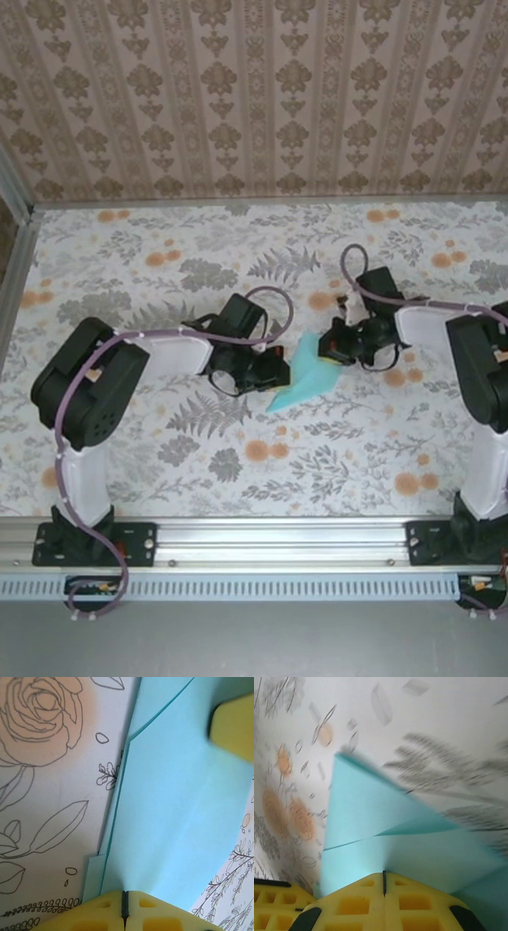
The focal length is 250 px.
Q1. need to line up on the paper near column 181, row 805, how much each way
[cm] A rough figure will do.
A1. right by 2 centimetres, up by 3 centimetres

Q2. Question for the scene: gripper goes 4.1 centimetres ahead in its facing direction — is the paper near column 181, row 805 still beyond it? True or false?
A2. false

